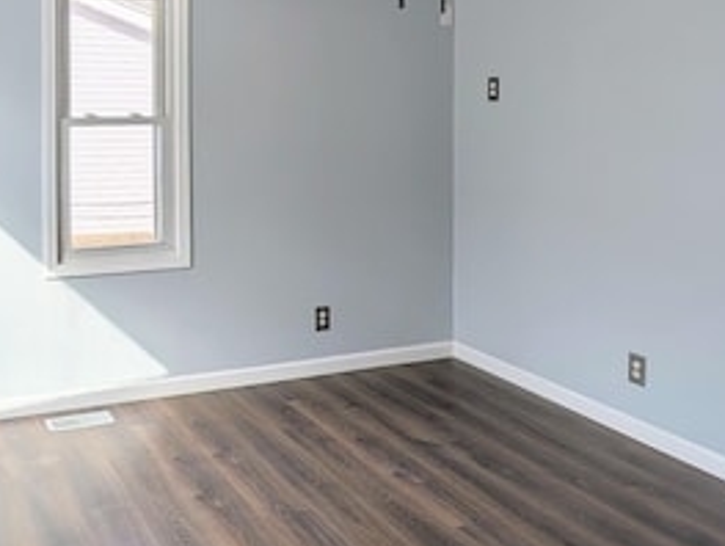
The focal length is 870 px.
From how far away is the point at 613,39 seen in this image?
164 inches

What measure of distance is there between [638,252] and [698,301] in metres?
0.36

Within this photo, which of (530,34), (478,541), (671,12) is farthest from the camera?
(530,34)

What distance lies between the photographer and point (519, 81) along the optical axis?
15.5 feet

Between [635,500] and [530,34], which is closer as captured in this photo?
[635,500]

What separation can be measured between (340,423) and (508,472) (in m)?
0.83

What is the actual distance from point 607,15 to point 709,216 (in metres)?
1.04

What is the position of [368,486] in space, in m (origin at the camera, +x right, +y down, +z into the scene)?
(0.00, 0.82, 3.67)

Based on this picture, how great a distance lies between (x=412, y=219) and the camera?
5.17 meters

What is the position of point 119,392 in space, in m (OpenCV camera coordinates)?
(-1.23, 0.59, 4.42)

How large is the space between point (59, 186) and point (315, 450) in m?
1.72

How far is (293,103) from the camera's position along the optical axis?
467cm

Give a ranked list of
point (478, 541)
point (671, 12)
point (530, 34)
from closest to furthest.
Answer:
point (478, 541) → point (671, 12) → point (530, 34)

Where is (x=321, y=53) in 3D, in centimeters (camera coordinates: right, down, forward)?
(-23, -121, 470)

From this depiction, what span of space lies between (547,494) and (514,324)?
145 centimetres

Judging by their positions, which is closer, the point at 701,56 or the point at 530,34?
the point at 701,56

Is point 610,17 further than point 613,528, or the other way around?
point 610,17

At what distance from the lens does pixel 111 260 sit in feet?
14.1

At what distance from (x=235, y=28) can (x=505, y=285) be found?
6.68 ft

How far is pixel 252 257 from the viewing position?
4681 mm

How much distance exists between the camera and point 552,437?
14.1ft

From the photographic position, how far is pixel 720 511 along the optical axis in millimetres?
3665

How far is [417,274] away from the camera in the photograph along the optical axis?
525cm
